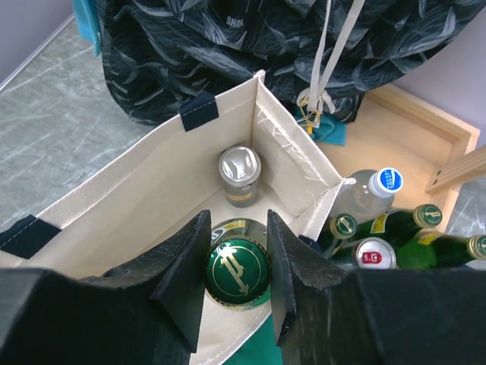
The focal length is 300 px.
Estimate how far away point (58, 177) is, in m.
0.517
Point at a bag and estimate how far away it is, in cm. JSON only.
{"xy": [139, 201], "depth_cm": 34.7}
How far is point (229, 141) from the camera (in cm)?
38.6
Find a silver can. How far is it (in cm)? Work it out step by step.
Location: (240, 163)
Edge pixels: (221, 176), (259, 176)
Size in pixels = 259 - 221 = 38 px
Real size ≈ 4.9 cm
Depth = focal length × real size / size in pixels = 300 × 4.9 / 38 = 38.7 cm
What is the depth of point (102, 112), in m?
0.560
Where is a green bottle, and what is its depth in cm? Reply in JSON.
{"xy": [430, 249], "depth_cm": 40.1}
